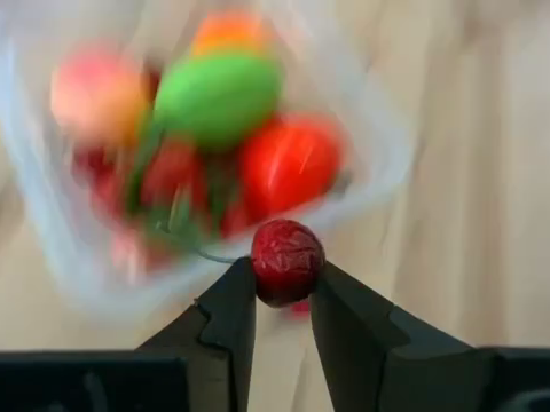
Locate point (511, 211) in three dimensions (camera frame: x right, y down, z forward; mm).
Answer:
(163, 4, 268)

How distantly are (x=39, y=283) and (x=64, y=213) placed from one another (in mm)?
40

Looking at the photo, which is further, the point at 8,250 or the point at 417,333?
the point at 8,250

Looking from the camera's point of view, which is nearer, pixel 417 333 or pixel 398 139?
pixel 417 333

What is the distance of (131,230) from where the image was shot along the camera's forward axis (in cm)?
18.1

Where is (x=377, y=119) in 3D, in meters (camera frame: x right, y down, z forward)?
(0.073, -0.062, 0.272)

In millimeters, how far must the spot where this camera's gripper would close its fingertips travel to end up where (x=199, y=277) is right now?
102

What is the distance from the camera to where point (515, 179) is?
0.28 meters

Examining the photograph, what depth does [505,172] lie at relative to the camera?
0.28 metres

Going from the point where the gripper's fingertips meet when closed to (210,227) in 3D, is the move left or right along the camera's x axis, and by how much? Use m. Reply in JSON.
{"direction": "left", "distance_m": 0.035}

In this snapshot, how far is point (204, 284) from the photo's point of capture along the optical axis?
20.2cm

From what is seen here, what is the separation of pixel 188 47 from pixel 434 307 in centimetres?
23.4

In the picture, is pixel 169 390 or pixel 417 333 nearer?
pixel 169 390

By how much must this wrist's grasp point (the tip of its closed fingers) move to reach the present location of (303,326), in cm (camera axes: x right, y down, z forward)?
(1.4, 4.8, 10.0)

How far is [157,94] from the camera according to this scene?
7.37 inches

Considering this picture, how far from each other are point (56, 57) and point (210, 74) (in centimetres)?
12.3

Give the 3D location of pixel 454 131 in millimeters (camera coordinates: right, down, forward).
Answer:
(131, -55, 281)

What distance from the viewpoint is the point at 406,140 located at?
0.27 metres

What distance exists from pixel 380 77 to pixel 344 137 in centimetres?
6.4

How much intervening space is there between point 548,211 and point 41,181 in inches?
13.15

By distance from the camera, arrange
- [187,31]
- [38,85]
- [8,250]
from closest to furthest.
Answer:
[8,250] < [38,85] < [187,31]

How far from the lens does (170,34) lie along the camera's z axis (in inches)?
10.01

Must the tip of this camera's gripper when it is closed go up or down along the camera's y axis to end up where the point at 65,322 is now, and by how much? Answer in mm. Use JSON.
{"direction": "down", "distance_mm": 40}

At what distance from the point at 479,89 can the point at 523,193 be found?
0.09m

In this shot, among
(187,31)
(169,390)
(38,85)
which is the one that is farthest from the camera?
(187,31)

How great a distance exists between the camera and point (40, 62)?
0.736 ft

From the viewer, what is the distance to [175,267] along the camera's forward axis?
18.8 cm
